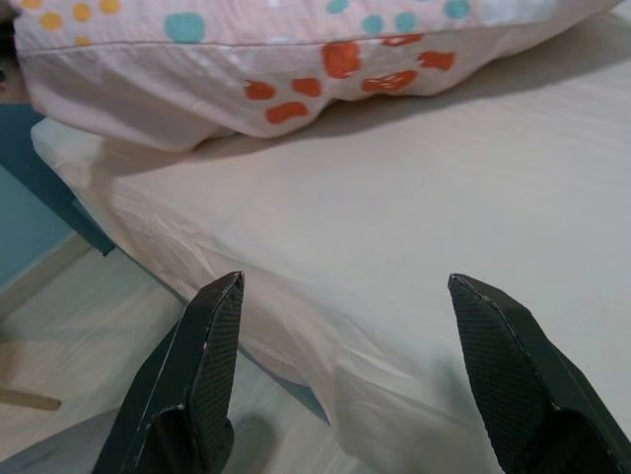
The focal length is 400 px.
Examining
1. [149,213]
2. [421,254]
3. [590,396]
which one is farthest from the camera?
[149,213]

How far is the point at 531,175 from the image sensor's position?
26.4 cm

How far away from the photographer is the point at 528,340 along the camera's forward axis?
0.263 feet

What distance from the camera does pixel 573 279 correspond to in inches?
8.26

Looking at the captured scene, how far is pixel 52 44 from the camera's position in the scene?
11.44 inches

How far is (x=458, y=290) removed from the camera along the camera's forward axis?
110 mm

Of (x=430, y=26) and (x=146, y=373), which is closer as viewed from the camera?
(x=146, y=373)

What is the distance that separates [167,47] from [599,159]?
0.300 meters

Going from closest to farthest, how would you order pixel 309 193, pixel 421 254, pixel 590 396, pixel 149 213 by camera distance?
pixel 590 396, pixel 421 254, pixel 309 193, pixel 149 213

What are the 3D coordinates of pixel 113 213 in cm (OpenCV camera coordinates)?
(-23.2, -2.2, 46.5)

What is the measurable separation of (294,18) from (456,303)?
240mm

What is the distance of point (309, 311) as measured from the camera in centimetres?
25.8

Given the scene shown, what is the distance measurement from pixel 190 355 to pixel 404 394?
0.562 ft

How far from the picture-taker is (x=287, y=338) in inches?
11.11

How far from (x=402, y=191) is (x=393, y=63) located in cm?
9.1

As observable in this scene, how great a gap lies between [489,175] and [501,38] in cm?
10.0

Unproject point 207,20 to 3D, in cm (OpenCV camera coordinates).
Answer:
(-7.4, -14.8, 27.8)

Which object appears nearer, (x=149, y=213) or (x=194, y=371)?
(x=194, y=371)

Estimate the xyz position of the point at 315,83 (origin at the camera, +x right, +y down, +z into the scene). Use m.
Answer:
(0.001, -0.109, 0.294)

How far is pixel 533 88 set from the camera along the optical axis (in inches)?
12.43

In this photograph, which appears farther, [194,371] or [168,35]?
[168,35]

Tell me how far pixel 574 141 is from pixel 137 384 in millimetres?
305

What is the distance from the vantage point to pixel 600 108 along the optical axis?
28.9cm
